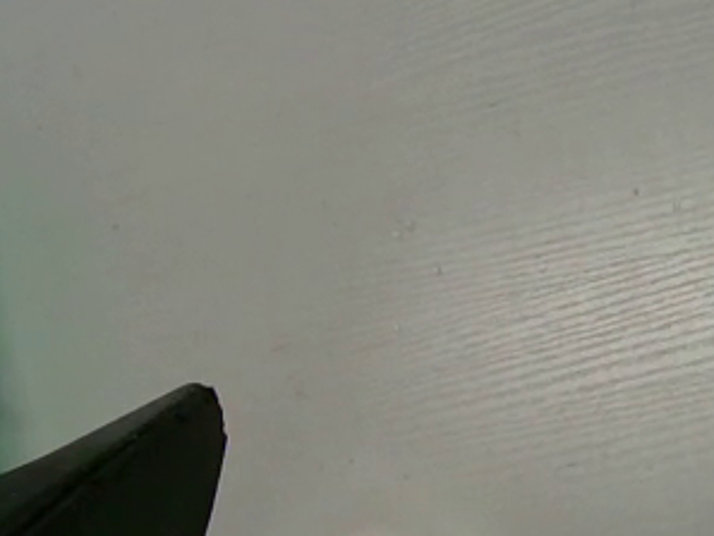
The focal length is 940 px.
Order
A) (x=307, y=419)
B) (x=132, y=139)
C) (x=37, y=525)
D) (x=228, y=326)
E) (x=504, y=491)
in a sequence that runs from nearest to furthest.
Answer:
(x=37, y=525)
(x=504, y=491)
(x=307, y=419)
(x=228, y=326)
(x=132, y=139)

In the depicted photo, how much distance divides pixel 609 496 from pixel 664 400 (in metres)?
0.039

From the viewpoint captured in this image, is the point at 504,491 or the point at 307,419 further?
the point at 307,419

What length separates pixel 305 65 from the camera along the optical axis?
0.415 meters

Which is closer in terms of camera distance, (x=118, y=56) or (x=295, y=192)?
(x=295, y=192)

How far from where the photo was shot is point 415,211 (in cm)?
37.6

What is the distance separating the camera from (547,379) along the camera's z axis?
0.337m

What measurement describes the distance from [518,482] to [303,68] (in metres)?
0.199

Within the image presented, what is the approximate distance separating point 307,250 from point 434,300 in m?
0.063

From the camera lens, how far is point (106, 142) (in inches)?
18.17

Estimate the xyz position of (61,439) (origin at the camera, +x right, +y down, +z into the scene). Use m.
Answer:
(-0.131, 0.077, 0.443)

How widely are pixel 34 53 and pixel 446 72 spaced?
0.225m

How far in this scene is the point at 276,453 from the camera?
0.387 meters

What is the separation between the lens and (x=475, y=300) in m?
0.357

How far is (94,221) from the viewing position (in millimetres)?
457

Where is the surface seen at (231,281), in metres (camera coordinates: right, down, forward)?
(-0.052, 0.006, 0.414)

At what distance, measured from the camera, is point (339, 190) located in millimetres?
395

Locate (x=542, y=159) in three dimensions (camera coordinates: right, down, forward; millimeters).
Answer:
(71, -42, 353)

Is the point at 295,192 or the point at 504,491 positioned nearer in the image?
the point at 504,491

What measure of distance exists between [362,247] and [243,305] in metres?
0.060

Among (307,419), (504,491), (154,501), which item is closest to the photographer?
(154,501)

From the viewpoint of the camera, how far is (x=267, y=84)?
42.3 centimetres

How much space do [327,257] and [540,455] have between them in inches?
4.78
